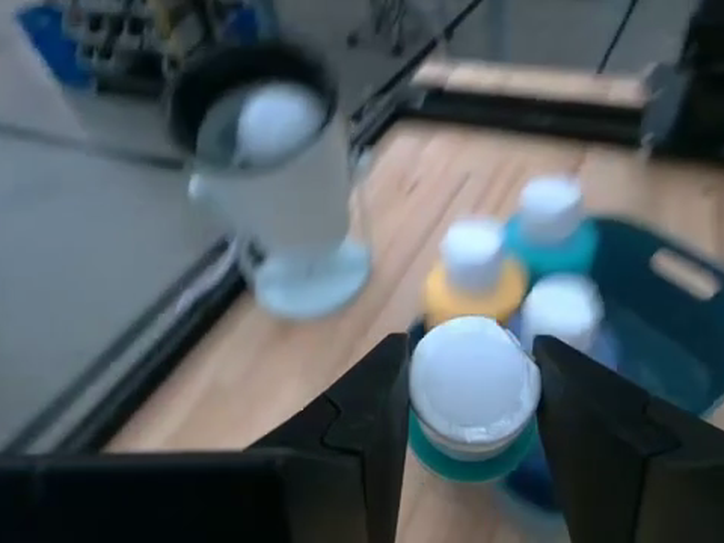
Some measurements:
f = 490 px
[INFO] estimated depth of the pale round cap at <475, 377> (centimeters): 10
